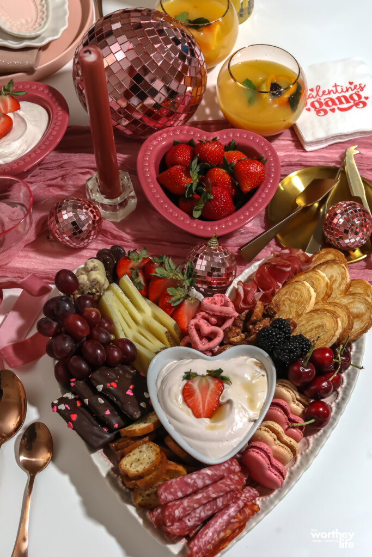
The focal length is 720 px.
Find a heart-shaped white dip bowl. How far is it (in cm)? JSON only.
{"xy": [232, 399], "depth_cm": 74.8}
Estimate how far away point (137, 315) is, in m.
0.831
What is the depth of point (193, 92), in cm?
93.1
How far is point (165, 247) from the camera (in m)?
0.931
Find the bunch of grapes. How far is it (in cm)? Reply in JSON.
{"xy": [80, 333], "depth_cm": 77.2}
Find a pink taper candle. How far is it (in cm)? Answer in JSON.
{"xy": [99, 119], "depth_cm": 78.9}
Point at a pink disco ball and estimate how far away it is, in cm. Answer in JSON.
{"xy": [146, 70], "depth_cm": 88.5}
